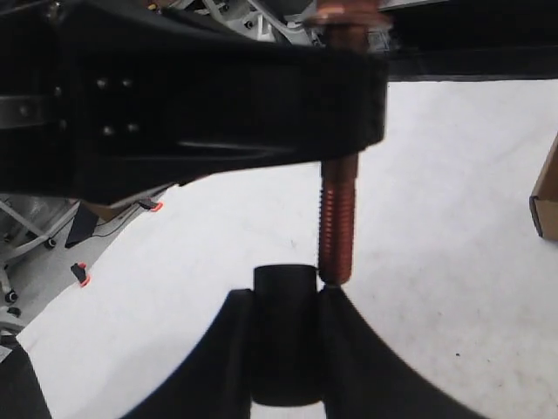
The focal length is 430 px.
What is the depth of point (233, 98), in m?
0.118
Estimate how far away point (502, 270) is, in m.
0.344
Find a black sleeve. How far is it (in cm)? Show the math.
Location: (285, 340)
Edge pixels: (255, 335), (317, 335)
Apparent span = 317 - 255 = 62 px
Real span ≈ 1.5 cm
Distance from the camera = focal length · real span / apparent span = 430 · 1.5 / 62 = 10.4 cm
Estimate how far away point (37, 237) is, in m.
3.113
